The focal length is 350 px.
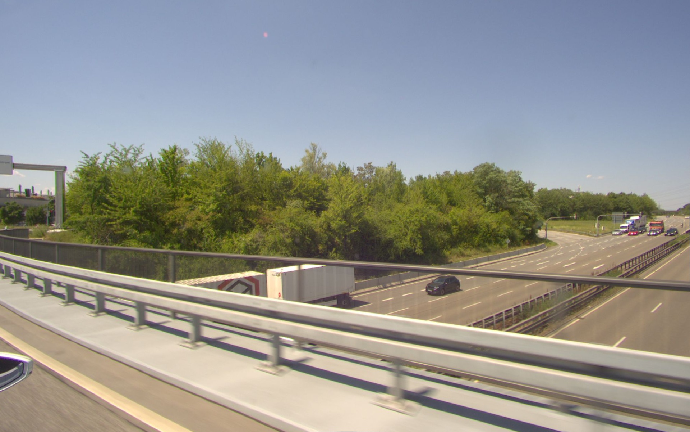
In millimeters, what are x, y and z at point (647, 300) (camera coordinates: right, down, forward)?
(27235, 6702, 31826)

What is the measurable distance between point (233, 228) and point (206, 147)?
9.40 m

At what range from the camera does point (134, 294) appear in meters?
4.82

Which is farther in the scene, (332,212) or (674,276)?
(674,276)

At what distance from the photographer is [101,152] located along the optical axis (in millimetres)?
34846

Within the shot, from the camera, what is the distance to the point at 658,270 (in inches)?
1809

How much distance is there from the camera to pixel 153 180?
3432cm

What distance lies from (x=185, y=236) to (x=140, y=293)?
31.9 metres

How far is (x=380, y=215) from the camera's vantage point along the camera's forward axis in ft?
141

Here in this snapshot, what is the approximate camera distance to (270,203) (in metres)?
42.3

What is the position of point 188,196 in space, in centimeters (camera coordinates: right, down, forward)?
(-1635, -257, 3679)

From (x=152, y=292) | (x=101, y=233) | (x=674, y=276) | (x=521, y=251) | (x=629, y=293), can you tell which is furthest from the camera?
(x=521, y=251)

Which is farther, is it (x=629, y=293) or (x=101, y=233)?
(x=629, y=293)

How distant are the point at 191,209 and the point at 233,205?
18.3 feet

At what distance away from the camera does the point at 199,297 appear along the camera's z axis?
77.1 feet

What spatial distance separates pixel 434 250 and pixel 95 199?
1607 inches

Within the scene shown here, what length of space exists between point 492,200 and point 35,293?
229 ft

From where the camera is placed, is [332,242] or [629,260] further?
[629,260]

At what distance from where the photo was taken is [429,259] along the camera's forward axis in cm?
4920

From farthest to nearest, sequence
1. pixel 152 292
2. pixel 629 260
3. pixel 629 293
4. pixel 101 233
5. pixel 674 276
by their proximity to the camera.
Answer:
1. pixel 629 260
2. pixel 674 276
3. pixel 629 293
4. pixel 101 233
5. pixel 152 292

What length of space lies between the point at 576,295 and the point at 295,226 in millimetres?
26385

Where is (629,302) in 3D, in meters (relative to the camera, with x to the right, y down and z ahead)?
(25.20, 6.80, 31.30)

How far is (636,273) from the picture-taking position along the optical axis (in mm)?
41900
